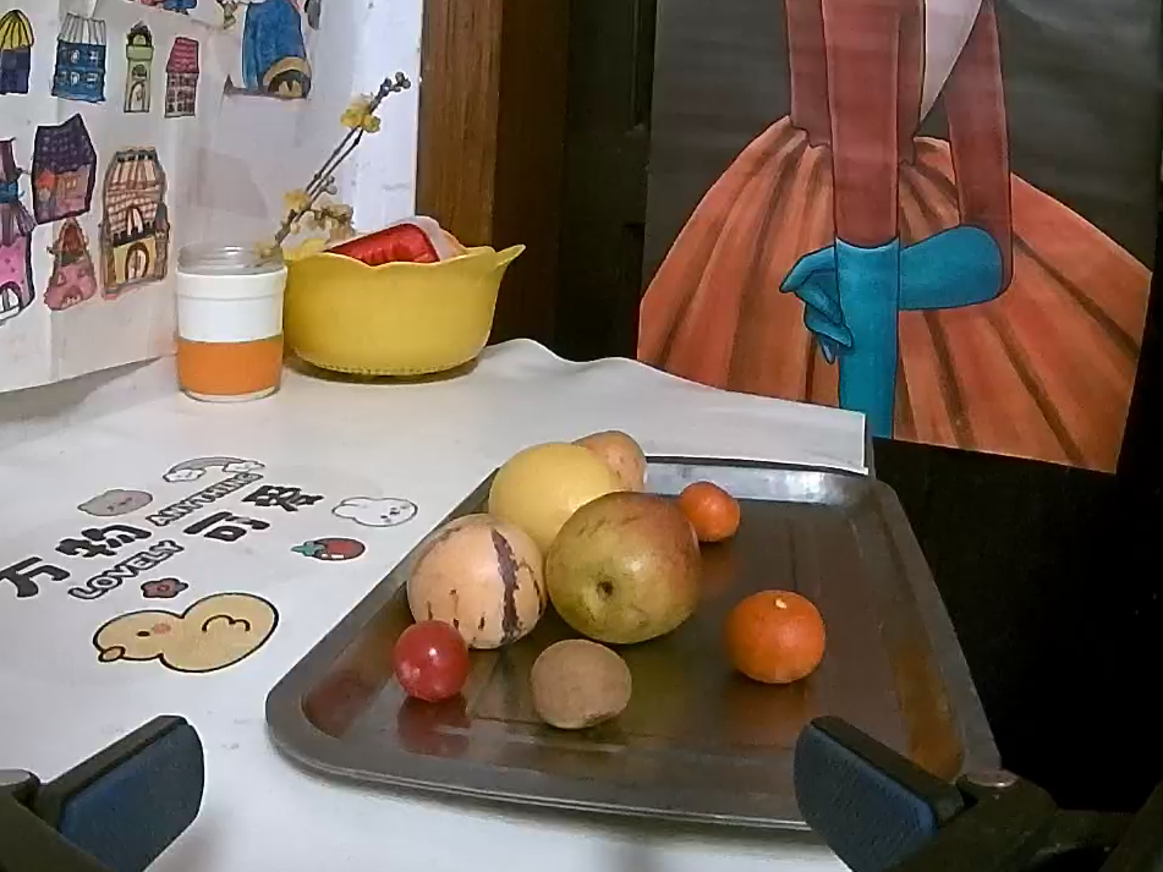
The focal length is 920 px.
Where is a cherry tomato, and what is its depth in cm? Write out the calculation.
Position in the image: (429, 657)
Opposite edges: (431, 621), (431, 700)
Size in pixels = 700 - 621 = 79 px
True size ≈ 2.4 cm
Depth = focal length × true size / size in pixels = 920 × 2.4 / 79 = 27.9 cm
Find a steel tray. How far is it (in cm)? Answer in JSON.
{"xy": [702, 745], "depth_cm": 25.2}
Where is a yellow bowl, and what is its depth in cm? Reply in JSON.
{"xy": [382, 321], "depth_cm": 66.5}
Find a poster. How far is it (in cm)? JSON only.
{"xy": [912, 94], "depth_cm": 84.3}
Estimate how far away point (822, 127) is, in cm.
88.7
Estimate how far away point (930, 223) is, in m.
0.881
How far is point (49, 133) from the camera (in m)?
0.474
